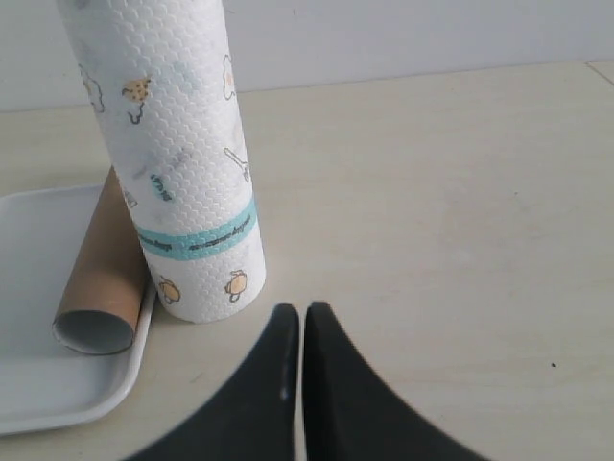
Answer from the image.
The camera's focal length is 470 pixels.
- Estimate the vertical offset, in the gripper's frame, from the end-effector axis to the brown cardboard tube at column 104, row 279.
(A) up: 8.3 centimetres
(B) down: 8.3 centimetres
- (B) down: 8.3 centimetres
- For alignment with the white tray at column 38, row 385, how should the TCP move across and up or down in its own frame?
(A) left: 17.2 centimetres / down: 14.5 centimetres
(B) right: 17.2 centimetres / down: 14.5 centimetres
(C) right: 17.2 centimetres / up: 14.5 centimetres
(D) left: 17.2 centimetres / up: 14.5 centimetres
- (A) left: 17.2 centimetres / down: 14.5 centimetres
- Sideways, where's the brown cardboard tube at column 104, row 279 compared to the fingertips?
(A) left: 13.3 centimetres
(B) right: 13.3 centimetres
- (A) left: 13.3 centimetres
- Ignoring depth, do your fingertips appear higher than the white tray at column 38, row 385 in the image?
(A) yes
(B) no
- (A) yes
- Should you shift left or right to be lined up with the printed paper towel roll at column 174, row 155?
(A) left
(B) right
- (A) left
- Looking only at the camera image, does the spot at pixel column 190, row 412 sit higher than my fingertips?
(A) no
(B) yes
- (A) no
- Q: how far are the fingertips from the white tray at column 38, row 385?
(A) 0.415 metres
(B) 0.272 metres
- (B) 0.272 metres
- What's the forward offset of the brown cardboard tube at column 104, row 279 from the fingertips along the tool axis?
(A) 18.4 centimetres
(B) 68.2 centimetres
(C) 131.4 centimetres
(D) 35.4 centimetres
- (A) 18.4 centimetres
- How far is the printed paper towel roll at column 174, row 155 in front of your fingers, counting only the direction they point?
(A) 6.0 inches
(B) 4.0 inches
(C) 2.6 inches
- (A) 6.0 inches
